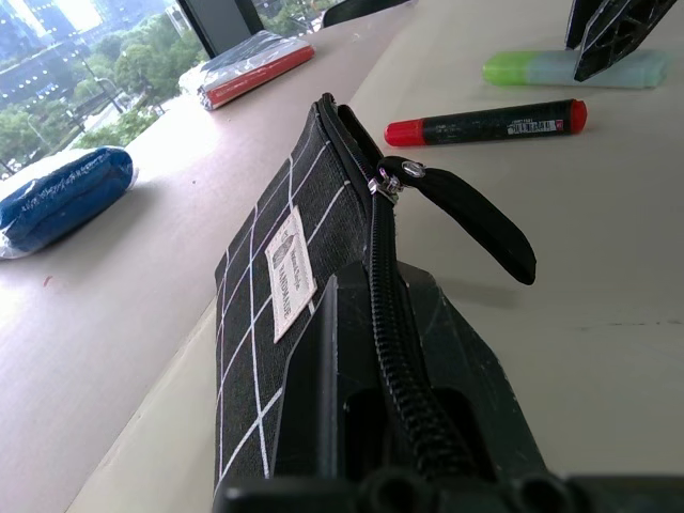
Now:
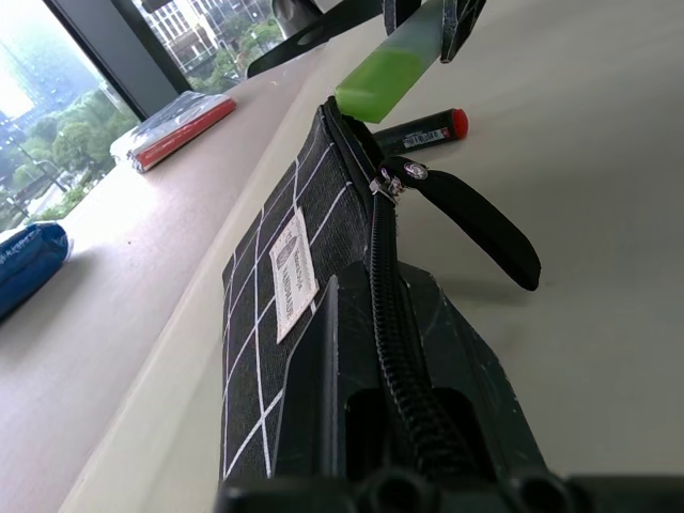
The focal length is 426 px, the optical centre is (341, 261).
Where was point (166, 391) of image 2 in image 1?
hidden
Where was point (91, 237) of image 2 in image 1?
[154, 169]
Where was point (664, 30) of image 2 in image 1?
out of view
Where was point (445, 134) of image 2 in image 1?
[558, 126]
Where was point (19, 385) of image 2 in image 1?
[81, 306]
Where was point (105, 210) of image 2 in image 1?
[169, 142]
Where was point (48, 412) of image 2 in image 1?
[108, 339]
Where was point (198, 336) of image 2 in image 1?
hidden
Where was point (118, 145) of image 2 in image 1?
[188, 78]
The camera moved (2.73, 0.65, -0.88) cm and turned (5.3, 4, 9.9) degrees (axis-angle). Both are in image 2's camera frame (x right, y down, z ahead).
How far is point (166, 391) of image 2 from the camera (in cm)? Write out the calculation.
In image 1: hidden, so can't triangulate
Depth by eye: about 21.6 cm
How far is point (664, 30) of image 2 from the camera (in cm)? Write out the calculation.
In image 1: out of view, so can't triangulate
Depth by eye: about 23.3 cm
